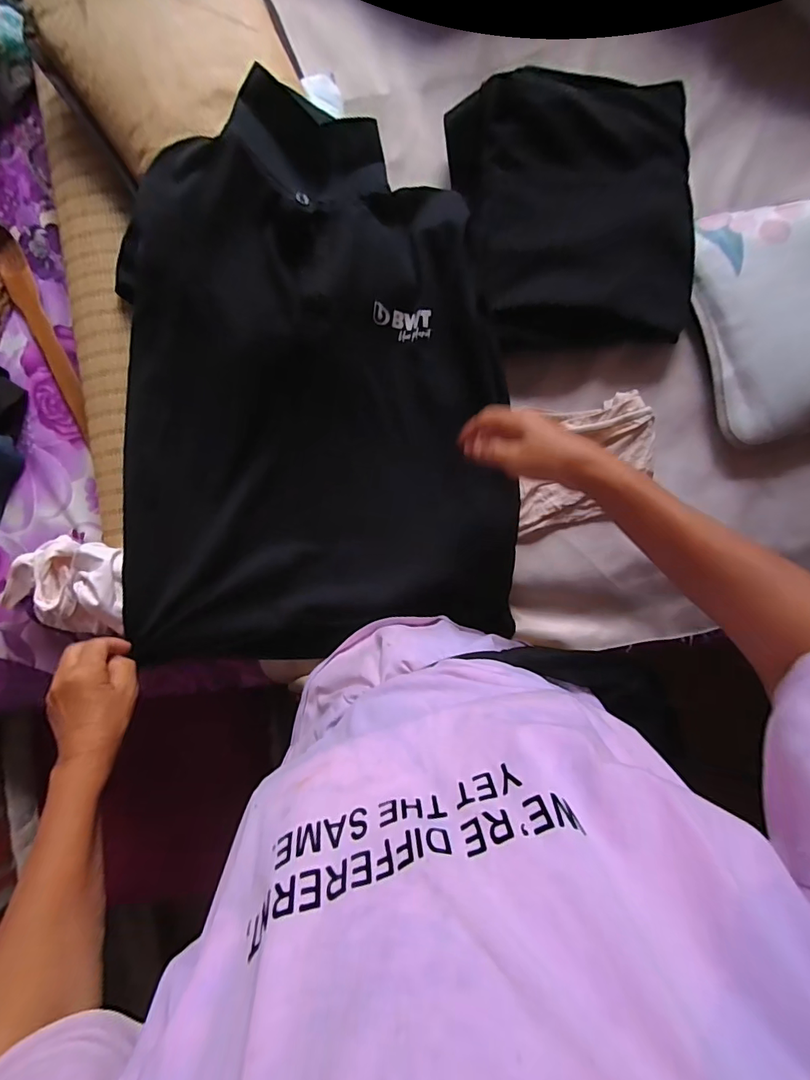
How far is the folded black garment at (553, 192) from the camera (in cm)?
49.4
